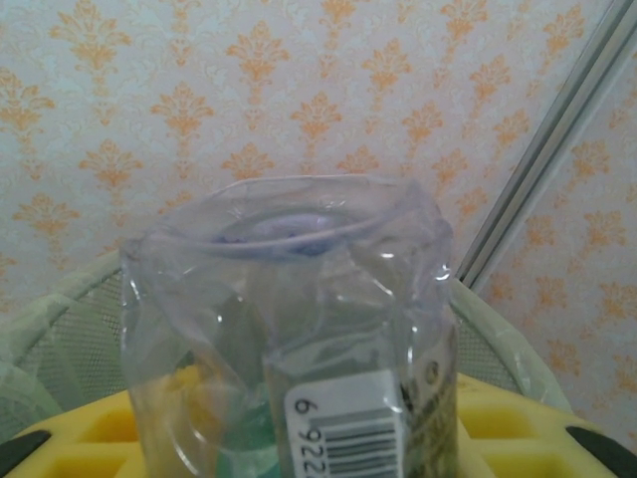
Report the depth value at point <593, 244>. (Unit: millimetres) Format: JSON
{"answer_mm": 517}
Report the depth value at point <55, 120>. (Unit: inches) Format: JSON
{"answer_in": 14.2}
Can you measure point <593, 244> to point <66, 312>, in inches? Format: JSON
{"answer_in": 23.4}
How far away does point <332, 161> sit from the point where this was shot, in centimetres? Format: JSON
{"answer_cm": 48.7}
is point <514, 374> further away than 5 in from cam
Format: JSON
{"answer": true}
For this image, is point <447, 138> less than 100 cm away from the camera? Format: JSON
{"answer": true}
